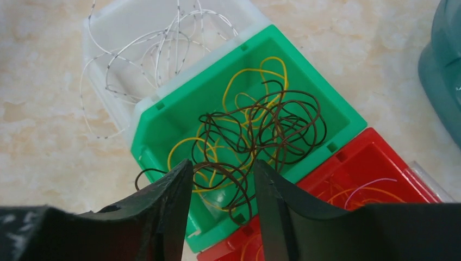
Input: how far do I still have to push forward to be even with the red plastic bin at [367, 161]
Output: 1.8 cm
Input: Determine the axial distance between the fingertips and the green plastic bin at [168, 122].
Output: 6.5 cm
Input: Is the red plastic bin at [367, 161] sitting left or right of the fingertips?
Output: right
